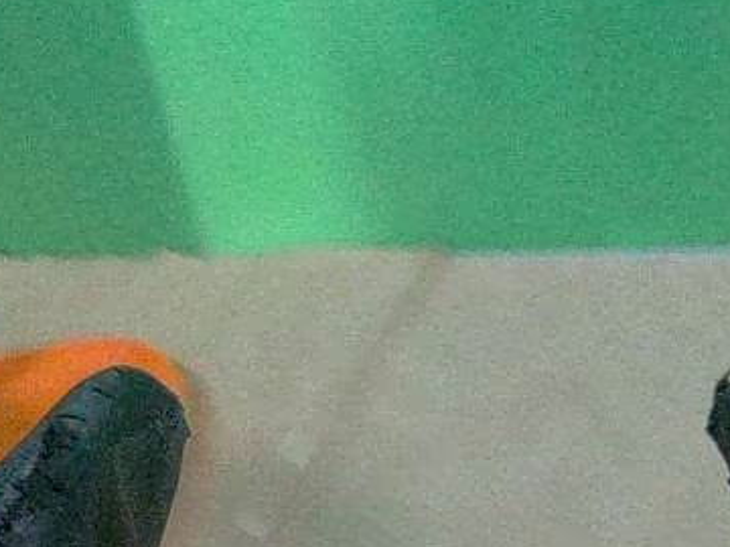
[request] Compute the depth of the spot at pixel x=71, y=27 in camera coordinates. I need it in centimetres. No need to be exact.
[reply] 44 centimetres
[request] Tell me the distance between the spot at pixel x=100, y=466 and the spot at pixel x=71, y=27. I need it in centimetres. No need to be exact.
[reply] 41 centimetres
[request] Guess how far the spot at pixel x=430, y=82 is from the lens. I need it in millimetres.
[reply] 382 millimetres
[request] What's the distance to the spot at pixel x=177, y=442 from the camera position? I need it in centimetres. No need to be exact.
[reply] 10 centimetres
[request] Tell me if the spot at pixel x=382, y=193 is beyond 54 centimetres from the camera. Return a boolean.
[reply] False
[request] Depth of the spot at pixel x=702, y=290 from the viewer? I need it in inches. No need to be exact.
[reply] 13 inches
